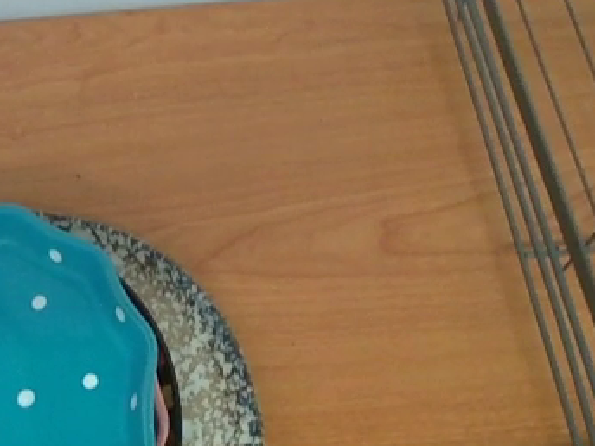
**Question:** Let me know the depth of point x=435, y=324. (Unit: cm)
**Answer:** 37.6 centimetres

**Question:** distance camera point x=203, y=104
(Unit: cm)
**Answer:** 44.1 centimetres

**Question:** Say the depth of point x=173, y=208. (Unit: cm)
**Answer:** 40.1 centimetres

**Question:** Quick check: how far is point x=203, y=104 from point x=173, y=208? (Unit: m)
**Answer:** 0.080 metres

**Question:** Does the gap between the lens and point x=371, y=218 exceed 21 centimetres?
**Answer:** yes

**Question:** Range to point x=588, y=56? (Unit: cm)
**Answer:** 47.3 centimetres

